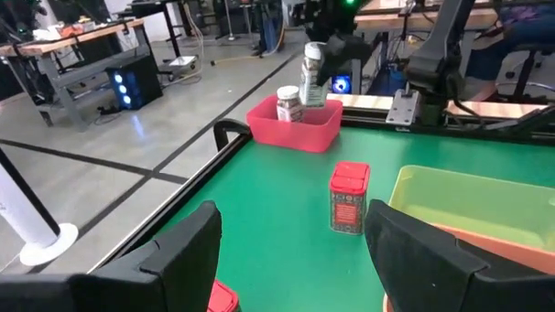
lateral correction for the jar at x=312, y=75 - Right
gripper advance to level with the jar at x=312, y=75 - 0.40m
